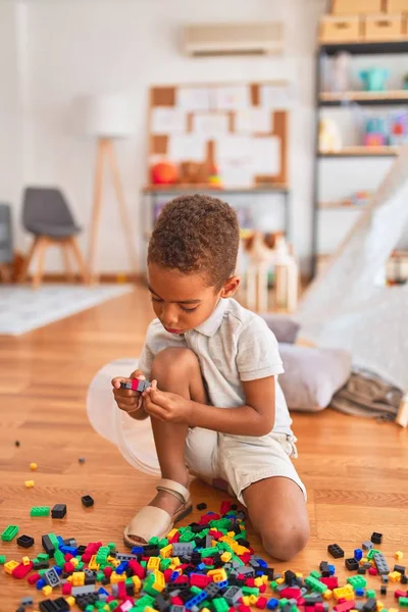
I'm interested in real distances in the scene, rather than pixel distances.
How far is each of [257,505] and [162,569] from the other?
0.60ft

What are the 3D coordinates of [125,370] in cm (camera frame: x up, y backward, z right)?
(-13, -129, -16)

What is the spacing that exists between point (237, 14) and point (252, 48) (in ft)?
0.95

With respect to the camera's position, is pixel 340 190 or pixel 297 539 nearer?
pixel 297 539

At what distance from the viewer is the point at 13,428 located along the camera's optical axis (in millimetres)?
1522

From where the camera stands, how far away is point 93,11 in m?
4.88

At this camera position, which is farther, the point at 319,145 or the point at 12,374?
the point at 319,145

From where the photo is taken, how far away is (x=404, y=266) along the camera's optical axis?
2662 millimetres

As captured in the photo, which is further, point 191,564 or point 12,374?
point 12,374

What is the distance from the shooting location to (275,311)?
142 inches

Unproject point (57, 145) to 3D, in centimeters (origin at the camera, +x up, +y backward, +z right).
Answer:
(130, -509, -118)

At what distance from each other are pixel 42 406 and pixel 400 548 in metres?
1.06

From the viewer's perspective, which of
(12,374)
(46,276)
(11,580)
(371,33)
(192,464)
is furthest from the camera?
(46,276)

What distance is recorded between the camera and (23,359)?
7.50 ft

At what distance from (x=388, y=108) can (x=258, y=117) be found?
3.15 ft

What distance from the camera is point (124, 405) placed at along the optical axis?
98cm

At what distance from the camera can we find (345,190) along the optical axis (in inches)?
188

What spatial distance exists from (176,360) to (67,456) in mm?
462

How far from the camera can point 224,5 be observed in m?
4.76

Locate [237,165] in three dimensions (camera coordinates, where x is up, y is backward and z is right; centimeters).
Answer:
(109, -490, 26)

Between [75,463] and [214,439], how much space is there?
1.20 ft

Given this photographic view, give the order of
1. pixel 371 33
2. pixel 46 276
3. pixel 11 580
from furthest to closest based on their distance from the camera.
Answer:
pixel 46 276, pixel 371 33, pixel 11 580

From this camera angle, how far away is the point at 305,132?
484cm
